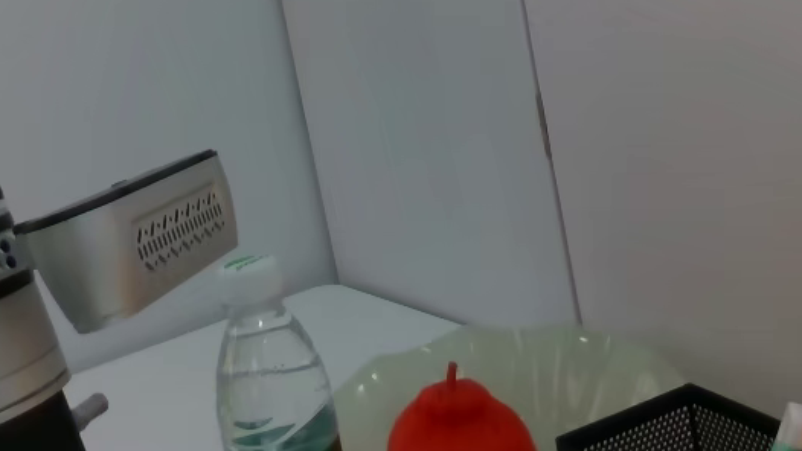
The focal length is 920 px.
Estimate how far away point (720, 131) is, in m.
0.536
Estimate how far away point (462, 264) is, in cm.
80.7
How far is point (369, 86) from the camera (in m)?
0.876
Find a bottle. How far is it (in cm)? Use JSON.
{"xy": [269, 381], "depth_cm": 46.0}
